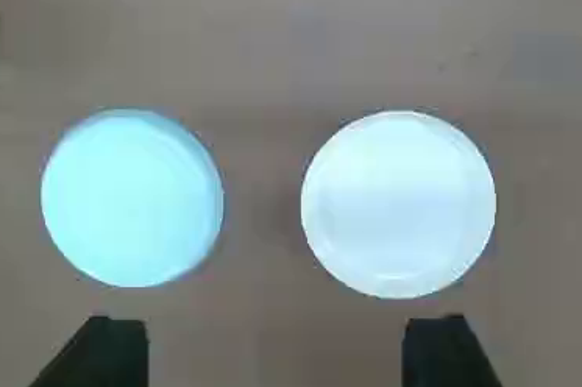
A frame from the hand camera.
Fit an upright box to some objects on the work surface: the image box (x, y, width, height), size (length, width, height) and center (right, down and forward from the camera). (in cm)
1. light blue cup: [41, 109, 182, 178]; [17.4, 17.0, 3.7]; [-15.3, 0.7, 59.3] cm
2. white plate: [301, 111, 195, 187]; [18.0, 17.9, 1.6]; [10.3, 1.2, 58.4] cm

